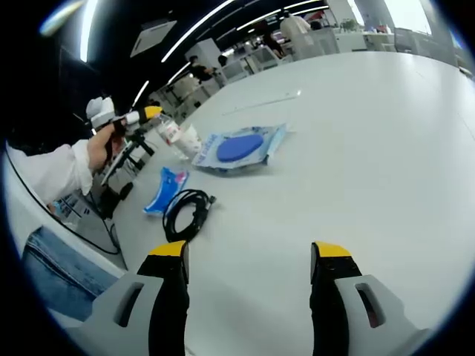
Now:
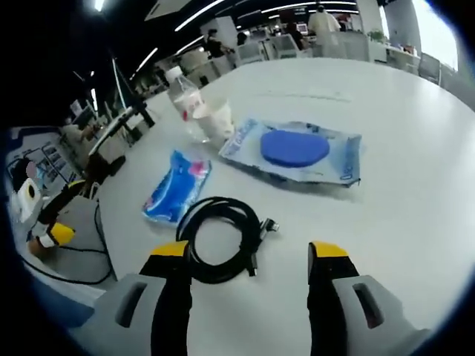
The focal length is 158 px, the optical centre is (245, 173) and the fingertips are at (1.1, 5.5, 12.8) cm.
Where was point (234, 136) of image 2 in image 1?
[201, 150]
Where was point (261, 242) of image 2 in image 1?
[208, 212]
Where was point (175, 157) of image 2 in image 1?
[164, 172]
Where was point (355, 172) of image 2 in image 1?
[267, 151]
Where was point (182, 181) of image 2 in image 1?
[170, 187]
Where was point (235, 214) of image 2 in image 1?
[196, 198]
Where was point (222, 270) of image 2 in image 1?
[184, 234]
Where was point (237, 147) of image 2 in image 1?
[204, 157]
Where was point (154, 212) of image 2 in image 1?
[151, 209]
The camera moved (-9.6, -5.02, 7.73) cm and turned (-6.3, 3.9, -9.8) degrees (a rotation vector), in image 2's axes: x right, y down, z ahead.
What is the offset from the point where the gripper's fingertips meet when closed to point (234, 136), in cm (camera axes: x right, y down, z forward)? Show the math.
Same point in image 1: (201, 150)
Lens distortion: small
With the camera's turn undone = (201, 150) rotated by (6.3, -3.9, 9.8) degrees = (194, 123)
Disparity in x = 194 - 234 = -40 px
Pixels from centre = 194 - 245 = -51 px
Depth = (focal length * move right - pixels from centre * move ahead) / disparity = (158 * (-9.6) - (-51) * 7.73) / (-40) = (-1516.8 - (-394.23)) / (-40) = -1122.57 / (-40) = 28.1 cm
Right of the camera ~ -2.1 cm
Down from the camera ~ -6.7 cm
Offset = (right, down, depth) - fingertips = (-2.1, -6.7, 28.1) - (1.1, 5.5, 12.8) = (-3.2, -12.2, 15.3) cm
Between the fingers? no
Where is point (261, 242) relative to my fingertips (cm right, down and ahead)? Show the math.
Same point in image 1: (208, 212)
Lens distortion: small
With the camera's turn undone = (208, 212) rotated by (6.3, -3.9, 9.8) degrees = (193, 187)
Disparity in x = 193 - 261 = -68 px
Pixels from centre = 193 - 245 = -52 px
Depth = (focal length * move right - pixels from centre * move ahead) / disparity = (158 * (-9.6) - (-52) * 7.73) / (-68) = (-1516.8 - (-401.96)) / (-68) = -1114.84 / (-68) = 16.4 cm
Right of the camera ~ 1.8 cm
Down from the camera ~ 7.8 cm
Offset = (right, down, depth) - fingertips = (1.8, 7.8, 16.4) - (1.1, 5.5, 12.8) = (0.7, 2.3, 3.6) cm
Between the fingers? no
